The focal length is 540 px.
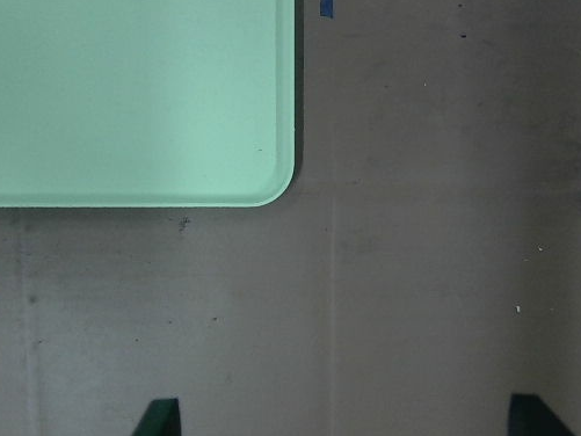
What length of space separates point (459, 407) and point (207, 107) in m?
0.326

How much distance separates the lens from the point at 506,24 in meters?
0.421

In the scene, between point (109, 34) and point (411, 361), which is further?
point (411, 361)

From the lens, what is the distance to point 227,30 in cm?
42.1

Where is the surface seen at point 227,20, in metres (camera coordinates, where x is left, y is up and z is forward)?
(0.049, 0.154, 0.420)

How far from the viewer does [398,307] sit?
1.458 feet

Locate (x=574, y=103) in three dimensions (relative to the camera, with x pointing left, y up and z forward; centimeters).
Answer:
(-22.8, 9.2, 42.8)

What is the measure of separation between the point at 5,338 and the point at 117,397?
103 mm

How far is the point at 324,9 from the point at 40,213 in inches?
10.91

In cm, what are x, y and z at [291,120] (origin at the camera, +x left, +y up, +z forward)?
(-0.1, 7.8, 42.7)

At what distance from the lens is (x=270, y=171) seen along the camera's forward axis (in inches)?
17.00

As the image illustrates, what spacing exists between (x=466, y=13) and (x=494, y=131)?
96 millimetres

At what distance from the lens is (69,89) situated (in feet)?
1.385

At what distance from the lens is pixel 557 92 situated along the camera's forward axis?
427 millimetres

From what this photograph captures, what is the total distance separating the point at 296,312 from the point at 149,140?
18.2 centimetres

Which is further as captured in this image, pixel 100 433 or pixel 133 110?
pixel 100 433

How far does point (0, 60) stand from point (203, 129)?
6.43 inches

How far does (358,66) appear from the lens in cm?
42.4

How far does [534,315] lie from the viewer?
0.446 metres

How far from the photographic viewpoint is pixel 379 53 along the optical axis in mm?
423
